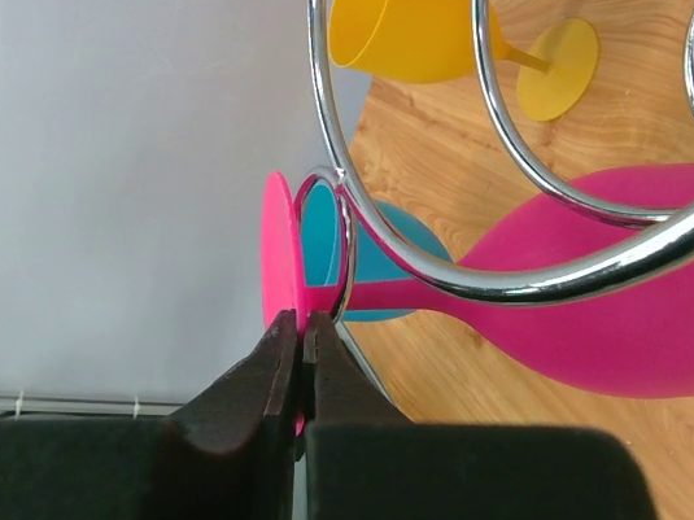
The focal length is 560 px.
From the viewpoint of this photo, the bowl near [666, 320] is 0.156 metres away.
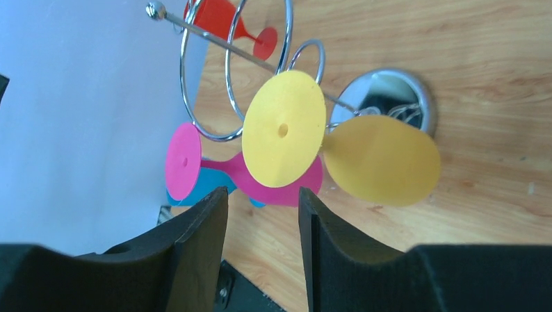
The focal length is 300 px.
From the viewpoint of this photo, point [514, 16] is 0.309 metres away.
